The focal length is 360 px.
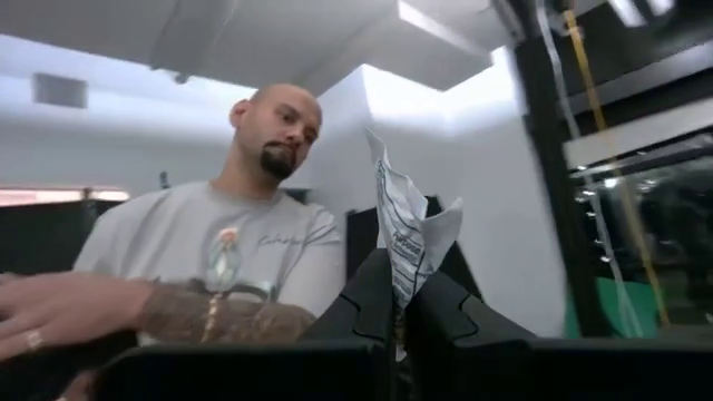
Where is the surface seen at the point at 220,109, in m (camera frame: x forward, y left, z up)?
(3.296, 1.305, 0.841)

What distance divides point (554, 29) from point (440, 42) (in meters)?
0.99

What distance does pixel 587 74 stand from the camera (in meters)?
2.99

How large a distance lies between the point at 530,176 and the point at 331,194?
1801mm

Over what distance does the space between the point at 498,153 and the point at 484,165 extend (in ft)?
0.56

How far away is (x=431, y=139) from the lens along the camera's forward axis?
3600mm

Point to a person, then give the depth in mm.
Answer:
(212, 273), 498 mm

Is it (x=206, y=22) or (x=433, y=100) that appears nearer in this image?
(x=206, y=22)

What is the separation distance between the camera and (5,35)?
97.53 inches

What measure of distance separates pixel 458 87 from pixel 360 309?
13.080ft

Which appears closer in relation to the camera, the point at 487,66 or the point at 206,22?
the point at 206,22

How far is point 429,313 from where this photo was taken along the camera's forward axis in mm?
69

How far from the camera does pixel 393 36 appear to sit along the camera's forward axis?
307.6 centimetres

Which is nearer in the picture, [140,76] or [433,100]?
[140,76]

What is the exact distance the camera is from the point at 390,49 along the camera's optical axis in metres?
3.20

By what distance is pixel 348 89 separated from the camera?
3.38 m

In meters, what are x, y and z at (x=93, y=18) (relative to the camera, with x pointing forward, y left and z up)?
(2.467, 1.861, 1.264)

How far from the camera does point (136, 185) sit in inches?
109.83
